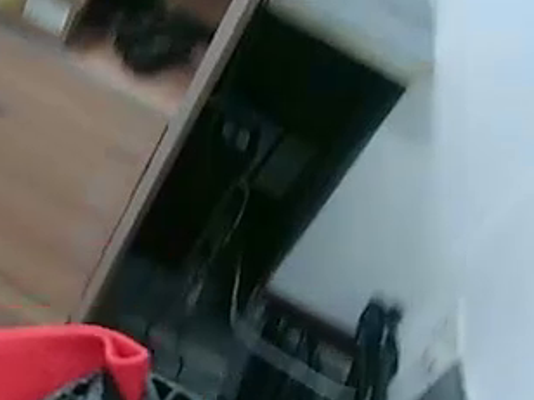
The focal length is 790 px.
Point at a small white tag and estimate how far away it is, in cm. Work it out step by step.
Location: (44, 11)
Endpoints: (27, 1), (67, 18)
Size in the image = sqrt((67 - 27)**2 + (18 - 1)**2) = 43 px
True size ~ 4.9 cm
Distance = focal length * true size / size in the image = 790 * 4.9 / 43 = 90.0 cm
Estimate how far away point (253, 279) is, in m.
1.587
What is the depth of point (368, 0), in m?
1.277
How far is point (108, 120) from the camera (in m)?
0.955
